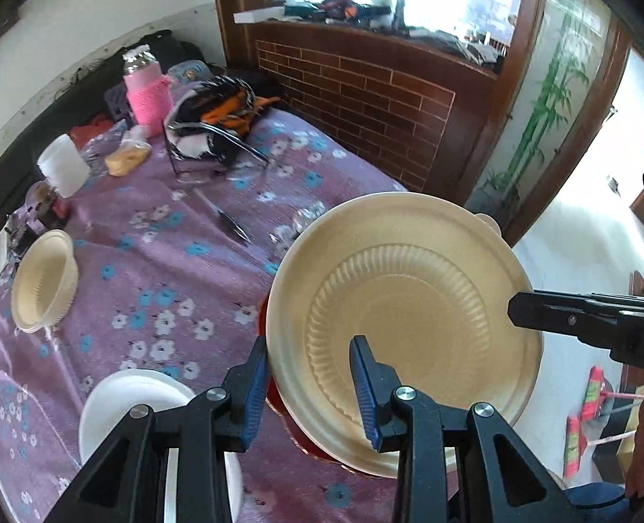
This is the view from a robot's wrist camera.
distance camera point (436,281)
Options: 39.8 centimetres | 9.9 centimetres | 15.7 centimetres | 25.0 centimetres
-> 15.7 centimetres
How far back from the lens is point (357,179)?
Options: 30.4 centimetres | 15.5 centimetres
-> 30.4 centimetres
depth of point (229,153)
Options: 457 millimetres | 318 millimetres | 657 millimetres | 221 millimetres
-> 318 millimetres
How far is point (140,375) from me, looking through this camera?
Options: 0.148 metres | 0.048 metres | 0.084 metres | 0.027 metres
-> 0.148 metres
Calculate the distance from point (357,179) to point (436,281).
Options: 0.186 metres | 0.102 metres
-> 0.186 metres
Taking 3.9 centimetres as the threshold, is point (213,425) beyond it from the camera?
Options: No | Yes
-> Yes
